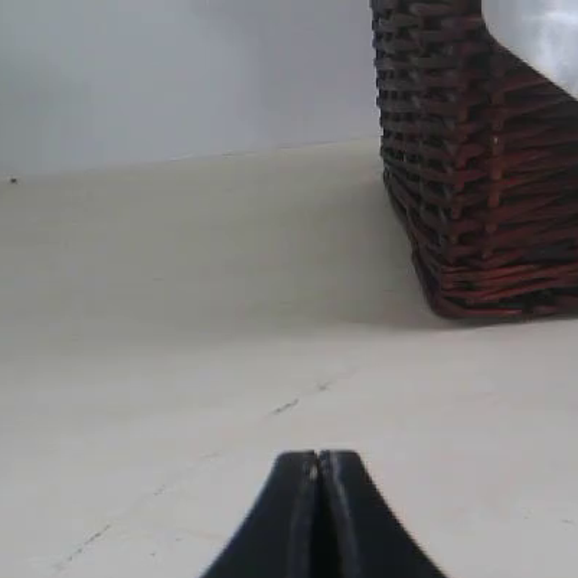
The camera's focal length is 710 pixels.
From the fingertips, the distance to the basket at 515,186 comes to 0.297 meters.
